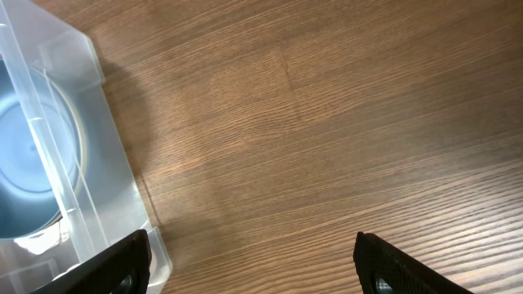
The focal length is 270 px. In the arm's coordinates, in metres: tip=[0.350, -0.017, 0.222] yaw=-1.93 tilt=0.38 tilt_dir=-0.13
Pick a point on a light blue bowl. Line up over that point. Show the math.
Light blue bowl: at (29, 211)
Spot straight below the gripper: (277, 163)
Gap right in the picture: about -0.306 m
Gap up in the picture: about -0.062 m
Picture right, in the arm's axes = (cos(yaw), sin(yaw)) = (cos(-1.93), sin(-1.93)) = (-0.352, -0.936)
Picture up, in the arm's axes = (-sin(yaw), cos(yaw)) = (0.936, -0.352)
Move = gap right * picture right + gap up * picture up = -0.306 * (-0.352, -0.936) + (-0.062) * (0.936, -0.352) = (0.050, 0.308) m
New position = tip + move = (0.350, -0.017) + (0.050, 0.308) = (0.400, 0.291) m
Distance to move = sqrt(0.050^2 + 0.308^2) = 0.312 m
Lined up before moving (within 0.02 m)? 0.312 >= 0.02, so no
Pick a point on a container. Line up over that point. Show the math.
Container: at (50, 60)
Spot straight below the gripper: (277, 163)
Gap right in the picture: about -0.227 m
Gap up in the picture: about 0.110 m
Picture right, in the arm's axes = (cos(yaw), sin(yaw)) = (cos(-1.93), sin(-1.93)) = (-0.352, -0.936)
Picture up, in the arm's axes = (-sin(yaw), cos(yaw)) = (0.936, -0.352)
Move = gap right * picture right + gap up * picture up = -0.227 * (-0.352, -0.936) + 0.110 * (0.936, -0.352) = (0.183, 0.174) m
New position = tip + move = (0.350, -0.017) + (0.183, 0.174) = (0.533, 0.157) m
Distance to move = sqrt(0.183^2 + 0.174^2) = 0.253 m
Lined up before moving (within 0.02 m)? 0.253 >= 0.02, so no
